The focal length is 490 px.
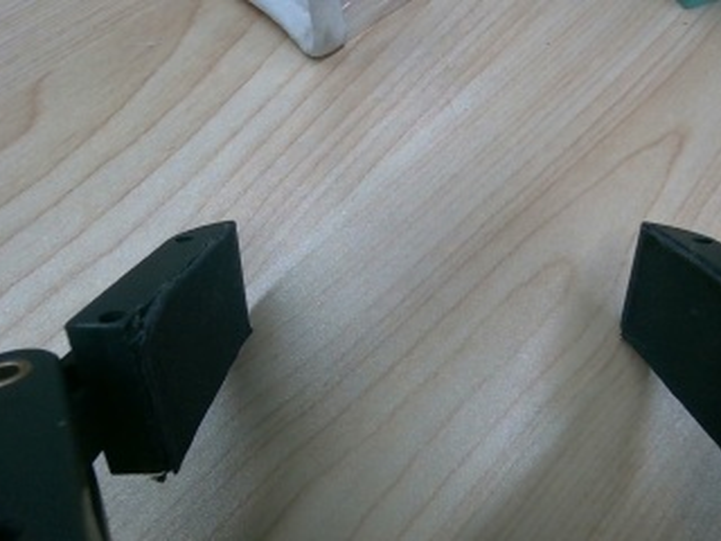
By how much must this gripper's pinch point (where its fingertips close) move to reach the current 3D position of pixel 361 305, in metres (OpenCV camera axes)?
(-0.020, 0.001, -0.009)

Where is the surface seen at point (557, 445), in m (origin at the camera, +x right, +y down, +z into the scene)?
(0.037, 0.033, 0.088)

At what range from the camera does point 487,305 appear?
100mm

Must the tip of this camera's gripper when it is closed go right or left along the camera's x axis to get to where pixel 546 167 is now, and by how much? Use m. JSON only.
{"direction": "right", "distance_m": 0.024}

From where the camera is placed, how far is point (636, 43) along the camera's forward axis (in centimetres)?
12.7

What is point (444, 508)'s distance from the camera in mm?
86

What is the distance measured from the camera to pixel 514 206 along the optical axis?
0.109m

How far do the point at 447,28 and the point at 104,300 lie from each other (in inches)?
4.51

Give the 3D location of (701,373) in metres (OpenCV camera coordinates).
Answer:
(0.048, 0.014, 0.064)

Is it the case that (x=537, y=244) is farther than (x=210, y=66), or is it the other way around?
(x=210, y=66)

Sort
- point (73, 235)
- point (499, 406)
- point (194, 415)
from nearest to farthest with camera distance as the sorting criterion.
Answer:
point (194, 415) → point (499, 406) → point (73, 235)

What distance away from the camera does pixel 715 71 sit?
12.2cm

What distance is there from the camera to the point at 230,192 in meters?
0.115

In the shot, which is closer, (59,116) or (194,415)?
(194,415)

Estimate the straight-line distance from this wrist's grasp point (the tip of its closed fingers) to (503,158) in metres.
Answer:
0.036

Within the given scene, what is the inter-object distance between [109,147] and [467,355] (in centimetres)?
9.7

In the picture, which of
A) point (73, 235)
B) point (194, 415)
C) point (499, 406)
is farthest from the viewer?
point (73, 235)

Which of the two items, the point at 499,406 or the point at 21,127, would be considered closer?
the point at 499,406

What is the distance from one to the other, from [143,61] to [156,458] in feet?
0.367

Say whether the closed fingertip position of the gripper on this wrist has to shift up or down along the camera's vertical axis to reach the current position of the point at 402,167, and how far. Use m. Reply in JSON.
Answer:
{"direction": "up", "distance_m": 0.031}

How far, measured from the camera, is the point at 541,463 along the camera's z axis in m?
0.087

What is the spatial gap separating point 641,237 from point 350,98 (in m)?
0.078

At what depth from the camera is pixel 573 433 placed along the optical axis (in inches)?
3.51

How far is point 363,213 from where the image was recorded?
111 millimetres

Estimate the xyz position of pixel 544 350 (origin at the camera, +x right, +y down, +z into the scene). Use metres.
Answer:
(0.037, 0.016, 0.096)

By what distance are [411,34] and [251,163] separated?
5.7 cm
